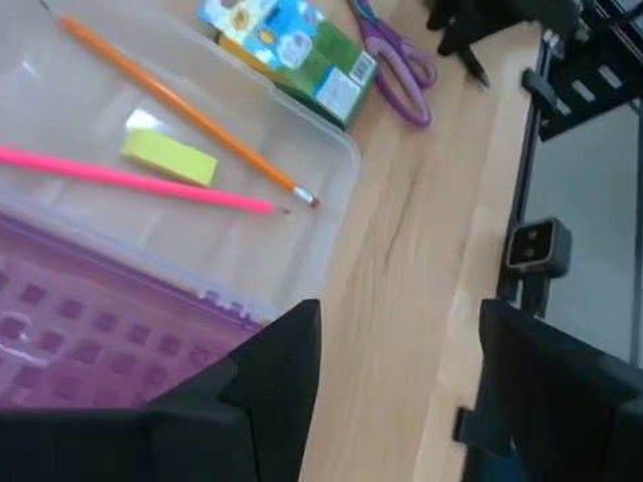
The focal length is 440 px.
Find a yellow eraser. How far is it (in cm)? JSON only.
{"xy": [156, 151], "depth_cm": 24.4}
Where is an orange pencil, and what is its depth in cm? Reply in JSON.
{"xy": [106, 51], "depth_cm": 24.7}
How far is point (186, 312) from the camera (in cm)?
23.3
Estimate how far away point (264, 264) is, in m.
0.269
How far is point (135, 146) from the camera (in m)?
0.239
